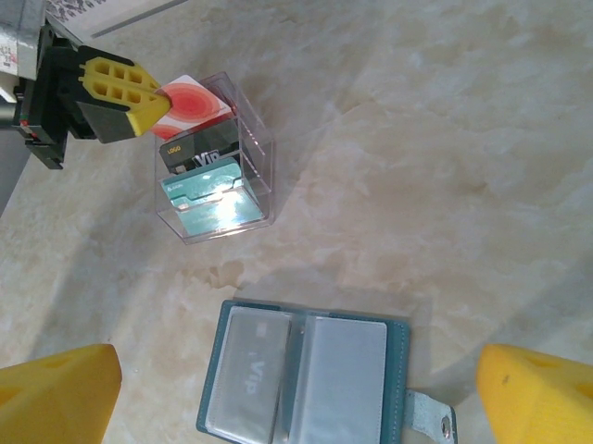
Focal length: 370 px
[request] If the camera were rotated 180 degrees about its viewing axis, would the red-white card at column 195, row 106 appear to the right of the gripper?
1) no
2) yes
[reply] 2
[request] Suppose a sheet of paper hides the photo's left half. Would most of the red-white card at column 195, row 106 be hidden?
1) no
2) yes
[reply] 2
